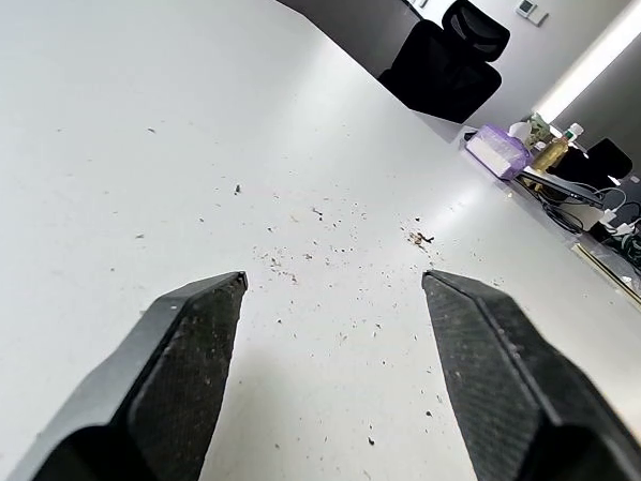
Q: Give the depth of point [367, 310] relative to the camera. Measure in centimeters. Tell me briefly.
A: The camera sees point [367, 310] at a depth of 13 centimeters.
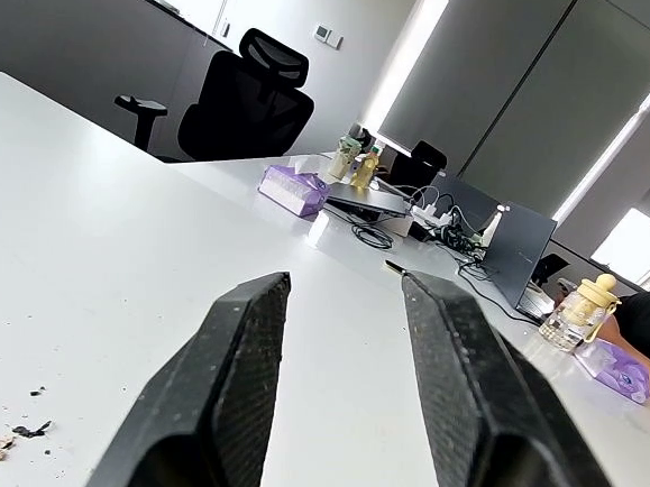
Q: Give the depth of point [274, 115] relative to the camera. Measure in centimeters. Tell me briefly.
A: The camera sees point [274, 115] at a depth of 166 centimeters.
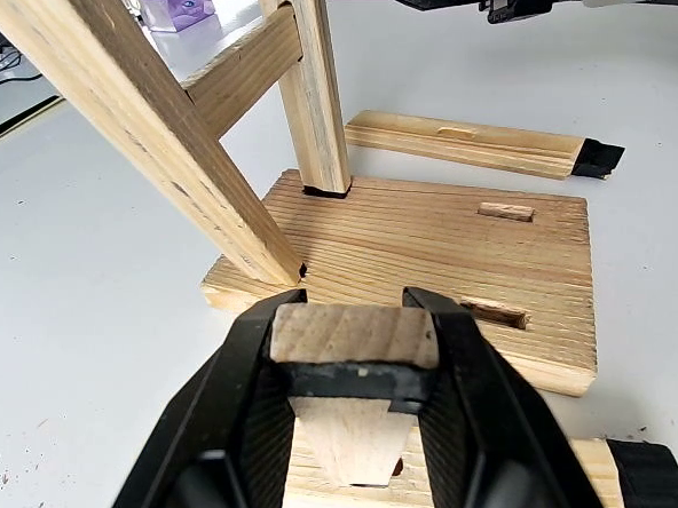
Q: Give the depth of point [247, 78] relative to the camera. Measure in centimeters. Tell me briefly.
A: The camera sees point [247, 78] at a depth of 18 centimeters.
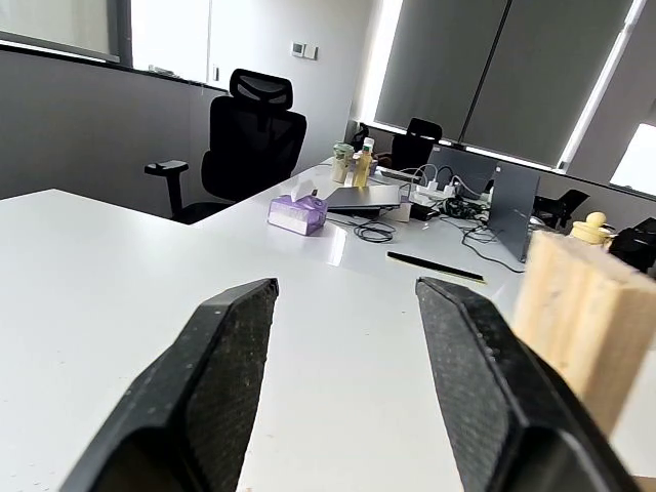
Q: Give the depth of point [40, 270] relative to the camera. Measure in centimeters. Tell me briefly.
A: The camera sees point [40, 270] at a depth of 38 centimeters.
